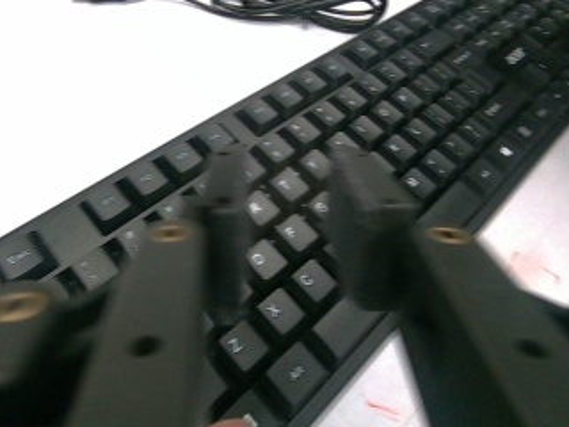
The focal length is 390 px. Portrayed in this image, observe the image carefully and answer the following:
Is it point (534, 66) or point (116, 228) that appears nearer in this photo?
point (116, 228)

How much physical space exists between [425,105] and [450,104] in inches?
0.54

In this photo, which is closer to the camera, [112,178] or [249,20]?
[112,178]

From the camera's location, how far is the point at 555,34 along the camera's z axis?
0.29m

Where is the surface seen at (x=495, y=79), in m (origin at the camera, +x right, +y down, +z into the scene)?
(0.128, -0.082, 0.242)

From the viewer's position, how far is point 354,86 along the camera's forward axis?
216 mm

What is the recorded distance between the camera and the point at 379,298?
0.300 feet

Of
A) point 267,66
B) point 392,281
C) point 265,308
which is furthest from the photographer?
point 267,66

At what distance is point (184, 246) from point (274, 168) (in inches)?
4.30

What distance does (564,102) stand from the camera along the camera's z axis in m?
0.25

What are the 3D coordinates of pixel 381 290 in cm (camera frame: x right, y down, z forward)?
(2.2, 1.8, 9.1)

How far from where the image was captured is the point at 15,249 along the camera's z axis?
0.449 ft

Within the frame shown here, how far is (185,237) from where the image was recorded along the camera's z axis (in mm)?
77

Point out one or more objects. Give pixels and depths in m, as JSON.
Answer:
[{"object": "letter keys", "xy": [416, 130], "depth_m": 0.206}]

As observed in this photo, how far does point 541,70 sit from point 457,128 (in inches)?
3.75

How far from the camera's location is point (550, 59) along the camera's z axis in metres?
0.27

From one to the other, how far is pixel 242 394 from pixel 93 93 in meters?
0.17

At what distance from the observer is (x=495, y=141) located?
219 mm
